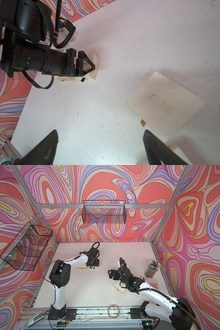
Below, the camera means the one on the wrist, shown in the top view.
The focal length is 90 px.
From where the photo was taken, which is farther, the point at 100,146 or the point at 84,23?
the point at 84,23

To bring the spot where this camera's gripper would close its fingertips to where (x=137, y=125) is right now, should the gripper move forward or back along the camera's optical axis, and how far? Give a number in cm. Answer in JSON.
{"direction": "forward", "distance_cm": 13.2}

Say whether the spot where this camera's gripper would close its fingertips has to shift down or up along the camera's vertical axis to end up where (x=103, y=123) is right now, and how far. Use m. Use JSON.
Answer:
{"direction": "down", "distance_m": 0.059}

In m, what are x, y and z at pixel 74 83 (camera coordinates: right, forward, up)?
(-0.148, 0.372, -0.004)

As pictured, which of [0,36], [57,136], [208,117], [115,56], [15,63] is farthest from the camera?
[115,56]

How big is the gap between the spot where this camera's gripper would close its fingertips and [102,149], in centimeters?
18.5

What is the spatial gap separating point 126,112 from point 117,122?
0.109 feet

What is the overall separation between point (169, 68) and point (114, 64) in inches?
5.97

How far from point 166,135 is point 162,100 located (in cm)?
5.7

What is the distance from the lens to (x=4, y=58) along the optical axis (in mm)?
147

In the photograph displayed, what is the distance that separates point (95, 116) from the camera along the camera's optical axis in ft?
0.921

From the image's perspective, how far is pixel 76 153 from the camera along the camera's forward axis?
26.6 cm

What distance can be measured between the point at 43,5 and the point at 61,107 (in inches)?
12.48

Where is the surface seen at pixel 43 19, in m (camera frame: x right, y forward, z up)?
(-0.126, 0.161, 0.110)

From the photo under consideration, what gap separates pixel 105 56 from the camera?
347 mm

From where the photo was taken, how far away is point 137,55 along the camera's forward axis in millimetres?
290

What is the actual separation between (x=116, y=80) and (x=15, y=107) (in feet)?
2.141

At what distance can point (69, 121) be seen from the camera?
0.316 meters

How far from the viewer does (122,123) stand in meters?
0.243

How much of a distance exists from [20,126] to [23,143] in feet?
0.349

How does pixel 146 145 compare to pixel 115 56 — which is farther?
pixel 115 56

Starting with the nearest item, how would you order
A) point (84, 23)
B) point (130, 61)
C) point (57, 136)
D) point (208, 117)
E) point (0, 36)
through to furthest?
point (57, 136), point (0, 36), point (208, 117), point (130, 61), point (84, 23)

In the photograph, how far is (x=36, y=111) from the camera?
0.426 metres

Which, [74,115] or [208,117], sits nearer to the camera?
[208,117]

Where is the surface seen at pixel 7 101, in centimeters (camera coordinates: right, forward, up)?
(-59.9, 47.5, -10.3)

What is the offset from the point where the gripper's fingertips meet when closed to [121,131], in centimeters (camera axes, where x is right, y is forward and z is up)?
(3.6, 14.2, -6.5)

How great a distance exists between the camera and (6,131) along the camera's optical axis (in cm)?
46.8
